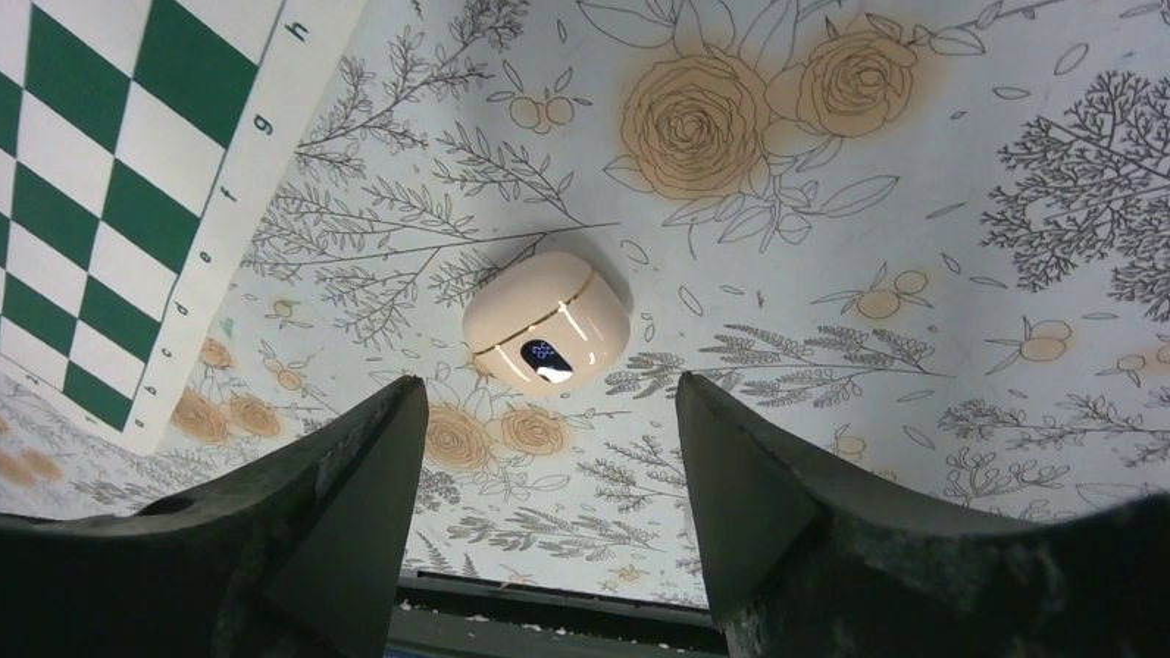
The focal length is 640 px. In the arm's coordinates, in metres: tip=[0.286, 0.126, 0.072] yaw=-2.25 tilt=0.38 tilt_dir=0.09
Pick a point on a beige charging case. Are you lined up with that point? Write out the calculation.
Beige charging case: at (544, 326)
Where the gripper would land: (603, 265)
Error right in the image ≈ -0.015 m
Error up in the image ≈ -0.016 m
Image right, in the arm's axes = (cos(yaw), sin(yaw)) = (cos(-2.25), sin(-2.25)) = (-0.628, -0.778)
Image up, in the arm's axes = (-sin(yaw), cos(yaw)) = (0.778, -0.628)
Move = error right · image right + error up · image up = -0.015 · (-0.628, -0.778) + (-0.016) · (0.778, -0.628) = (-0.003, 0.022) m
Target = tip + move = (0.286, 0.126) + (-0.003, 0.022) = (0.283, 0.148) m
Length of the move = √((-0.003)² + 0.022²) = 0.022 m
Lined up (within 0.02 m)? 0.022 ≥ 0.02, so no
